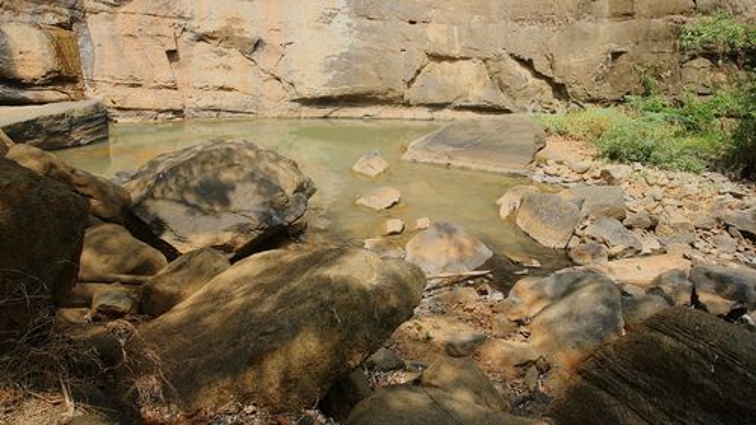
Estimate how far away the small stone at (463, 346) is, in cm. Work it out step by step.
Opposite edges: (443, 347), (487, 337)
Real size ≈ 33.4 cm
Size in the image = √((487 − 443)² + (347 − 337)²) = 45 px
Focal length ≈ 600 px
Depth = focal length × real size ÷ size in the image = 600 × 33.4 ÷ 45 = 445.3 cm
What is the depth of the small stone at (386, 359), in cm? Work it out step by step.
Opposite edges: (364, 362), (403, 362)
Real size ≈ 25.2 cm
Size in the image = 403 − 364 = 39 px
Depth = focal length × real size ÷ size in the image = 600 × 25.2 ÷ 39 = 387.7 cm
